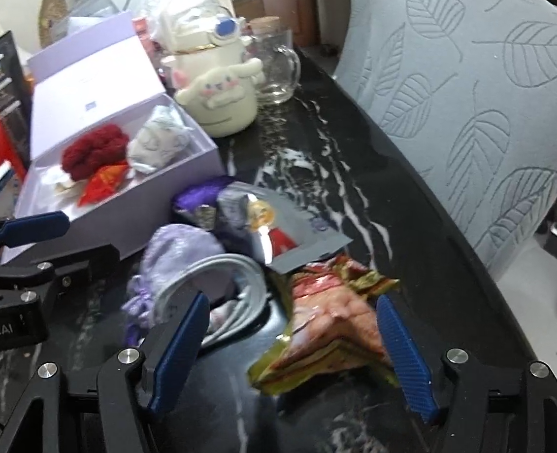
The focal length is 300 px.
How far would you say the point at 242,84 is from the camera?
12.25 inches

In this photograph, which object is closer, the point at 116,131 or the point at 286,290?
the point at 286,290

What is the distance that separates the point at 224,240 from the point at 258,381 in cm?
11.1

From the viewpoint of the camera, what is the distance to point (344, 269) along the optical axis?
0.162 metres

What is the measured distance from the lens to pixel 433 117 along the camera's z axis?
338 mm

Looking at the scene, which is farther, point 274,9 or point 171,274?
point 274,9

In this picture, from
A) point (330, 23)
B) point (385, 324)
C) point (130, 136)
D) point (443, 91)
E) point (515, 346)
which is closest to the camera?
point (385, 324)

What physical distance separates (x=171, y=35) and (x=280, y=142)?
178mm

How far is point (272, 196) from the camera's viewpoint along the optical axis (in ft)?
0.648

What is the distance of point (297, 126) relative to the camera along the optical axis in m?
0.360

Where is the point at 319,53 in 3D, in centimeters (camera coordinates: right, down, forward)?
(46.9, -205.3, 317.1)

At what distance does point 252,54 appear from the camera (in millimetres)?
308

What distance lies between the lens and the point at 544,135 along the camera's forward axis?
0.188 meters

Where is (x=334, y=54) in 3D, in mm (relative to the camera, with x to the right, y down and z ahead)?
(632, -1974, 3059)

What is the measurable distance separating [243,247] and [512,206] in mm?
259

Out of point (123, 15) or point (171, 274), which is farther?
point (123, 15)

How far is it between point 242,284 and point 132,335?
8.5 cm

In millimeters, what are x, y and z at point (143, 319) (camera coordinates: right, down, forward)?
(-87, 60, 175)

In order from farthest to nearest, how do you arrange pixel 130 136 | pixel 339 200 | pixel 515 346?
pixel 130 136 > pixel 339 200 > pixel 515 346

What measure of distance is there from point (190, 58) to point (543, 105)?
1.194ft

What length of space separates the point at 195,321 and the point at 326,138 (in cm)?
28.0

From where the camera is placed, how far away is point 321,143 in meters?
0.325

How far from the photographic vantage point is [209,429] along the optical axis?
14.1 cm
